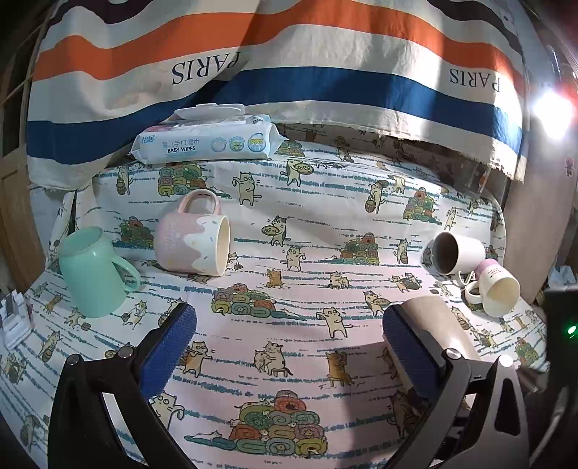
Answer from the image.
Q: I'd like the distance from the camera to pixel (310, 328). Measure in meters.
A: 0.232 m
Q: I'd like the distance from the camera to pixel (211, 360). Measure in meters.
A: 0.182 m
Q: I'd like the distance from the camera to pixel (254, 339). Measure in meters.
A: 0.214 m
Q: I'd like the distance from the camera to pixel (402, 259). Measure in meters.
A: 0.381 m
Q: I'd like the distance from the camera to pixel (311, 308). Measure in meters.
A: 0.262 m
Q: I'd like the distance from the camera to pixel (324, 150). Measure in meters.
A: 0.379 m
